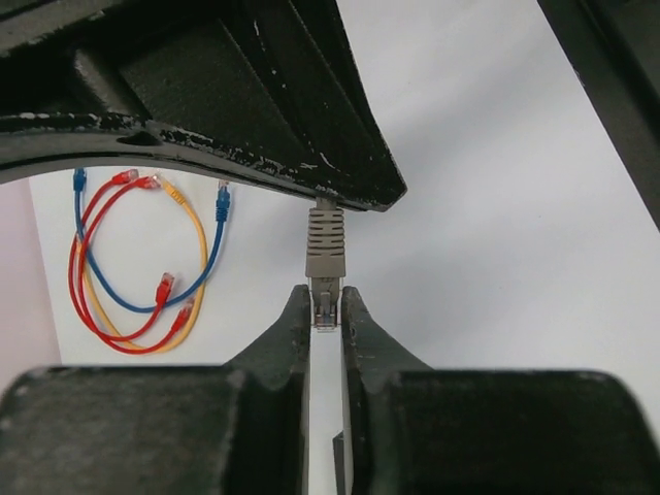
> Find a plug. Give the pixel, then the depth in centimeters.
column 326, row 305, 12 cm
> camera to pixel column 312, row 357 distance pls
I need it in centimeters. A rough figure will do. Digits only.
37
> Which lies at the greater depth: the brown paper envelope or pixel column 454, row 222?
can't see any brown paper envelope
